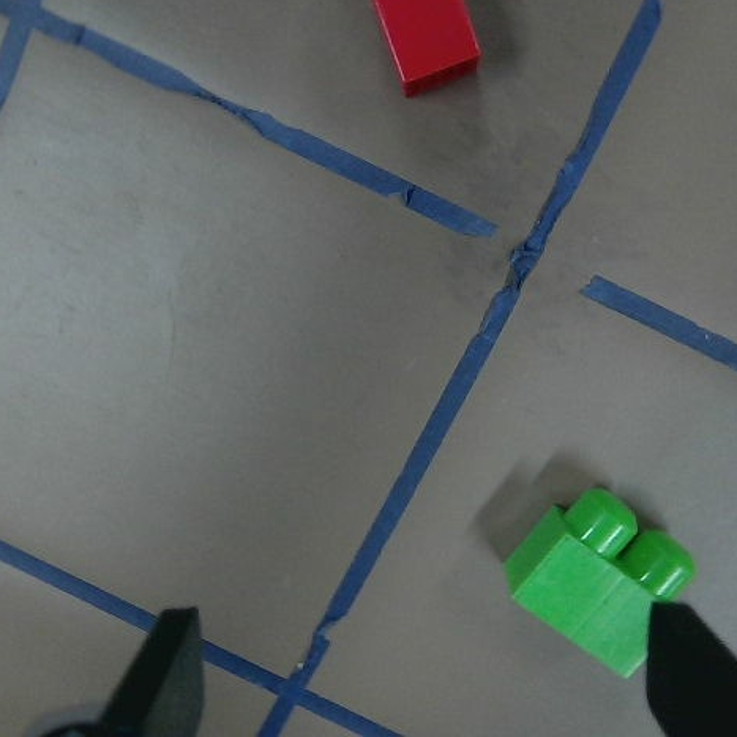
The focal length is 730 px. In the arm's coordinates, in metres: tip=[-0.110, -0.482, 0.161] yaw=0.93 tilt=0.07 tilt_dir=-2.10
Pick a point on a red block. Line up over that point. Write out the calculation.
Red block: pixel (423, 11)
Going straight down, the gripper lands at: (419, 437)
Error right in the picture ≈ 0.005 m
Error up in the picture ≈ 0.171 m
Picture right, in the arm's axes = (cos(yaw), sin(yaw)) = (cos(0.93), sin(0.93)) = (0.598, 0.802)
Picture up, in the arm's axes = (-sin(yaw), cos(yaw)) = (-0.802, 0.598)
Move = error right × picture right + error up × picture up = 0.005 × (0.598, 0.802) + 0.171 × (-0.802, 0.598) = (-0.134, 0.106) m
New position = tip + move = (-0.110, -0.482) + (-0.134, 0.106) = (-0.244, -0.376) m
Distance to move = √((-0.134)² + 0.106²) = 0.171 m
Already lined up (within 0.02 m)? 0.171 ≥ 0.02, so no
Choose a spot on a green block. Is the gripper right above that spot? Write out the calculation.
Green block: pixel (589, 575)
Going straight down, the gripper lands at: (419, 437)
Error right in the picture ≈ 0.070 m
Error up in the picture ≈ -0.052 m
Picture right, in the arm's axes = (cos(yaw), sin(yaw)) = (cos(0.93), sin(0.93)) = (0.598, 0.802)
Picture up, in the arm's axes = (-sin(yaw), cos(yaw)) = (-0.802, 0.598)
Move = error right × picture right + error up × picture up = 0.070 × (0.598, 0.802) + (-0.052) × (-0.802, 0.598) = (0.084, 0.025) m
New position = tip + move = (-0.110, -0.482) + (0.084, 0.025) = (-0.026, -0.457) m
Distance to move = √(0.084² + 0.025²) = 0.088 m
Lined up (within 0.02 m)? 0.088 ≥ 0.02, so no
